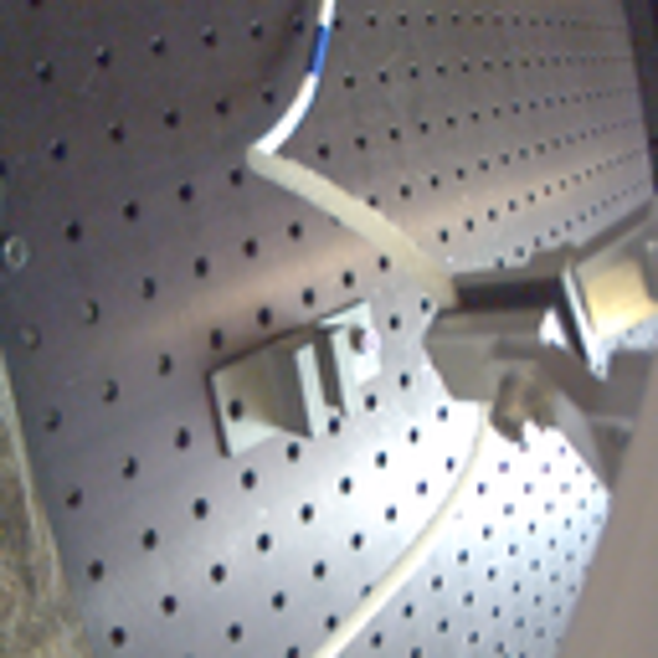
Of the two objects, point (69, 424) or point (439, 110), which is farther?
point (439, 110)

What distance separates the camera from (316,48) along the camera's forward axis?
24.0cm

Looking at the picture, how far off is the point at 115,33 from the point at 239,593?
0.188 metres

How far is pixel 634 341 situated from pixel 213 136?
412 millimetres

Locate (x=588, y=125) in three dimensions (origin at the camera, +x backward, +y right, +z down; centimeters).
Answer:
(-41.1, 21.6, -13.2)

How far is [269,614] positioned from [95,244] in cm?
14.6

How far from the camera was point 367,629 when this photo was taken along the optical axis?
0.898ft

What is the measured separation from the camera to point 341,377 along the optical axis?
227 millimetres

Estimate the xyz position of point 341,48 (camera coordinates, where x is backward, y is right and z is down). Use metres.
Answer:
(-0.260, 0.004, -0.108)

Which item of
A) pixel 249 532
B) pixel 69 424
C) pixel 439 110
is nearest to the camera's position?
pixel 69 424

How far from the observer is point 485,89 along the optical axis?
1.071 feet

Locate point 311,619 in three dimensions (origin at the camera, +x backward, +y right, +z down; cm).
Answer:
(-25.3, -1.1, 10.6)

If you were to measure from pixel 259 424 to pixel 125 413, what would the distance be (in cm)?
5.8

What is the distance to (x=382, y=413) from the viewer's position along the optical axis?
0.910 feet

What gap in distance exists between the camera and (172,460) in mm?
212

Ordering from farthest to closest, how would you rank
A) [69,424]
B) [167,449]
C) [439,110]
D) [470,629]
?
[470,629] → [439,110] → [167,449] → [69,424]

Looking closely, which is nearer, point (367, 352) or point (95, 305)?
point (95, 305)

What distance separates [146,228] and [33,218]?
4.6cm

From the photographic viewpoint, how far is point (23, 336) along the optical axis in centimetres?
17.7

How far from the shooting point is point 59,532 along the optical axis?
0.604 feet

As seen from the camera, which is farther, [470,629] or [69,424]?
[470,629]

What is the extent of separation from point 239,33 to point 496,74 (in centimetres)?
18.7

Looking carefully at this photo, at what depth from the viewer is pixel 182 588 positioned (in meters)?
0.214
